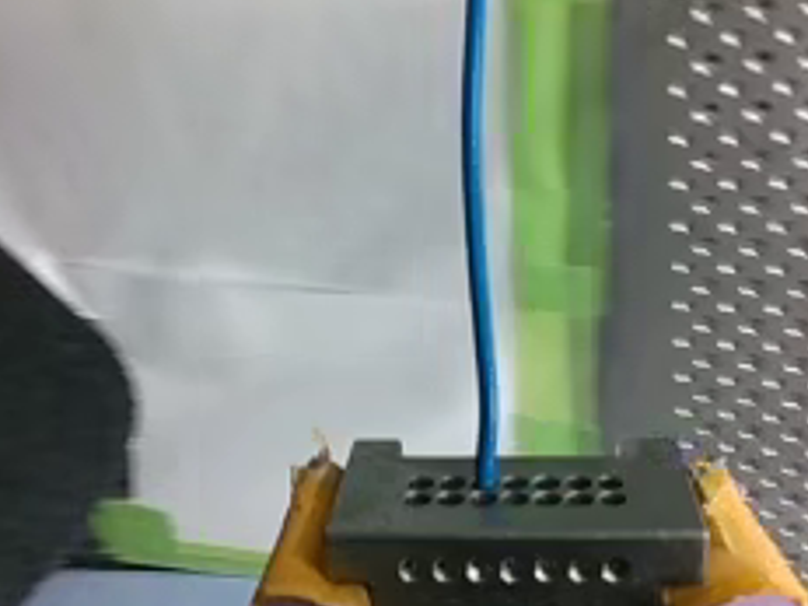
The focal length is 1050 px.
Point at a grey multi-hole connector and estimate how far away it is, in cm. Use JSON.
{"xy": [571, 544], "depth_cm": 11.4}
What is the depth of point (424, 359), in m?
0.54
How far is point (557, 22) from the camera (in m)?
0.42
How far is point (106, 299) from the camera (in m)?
0.60
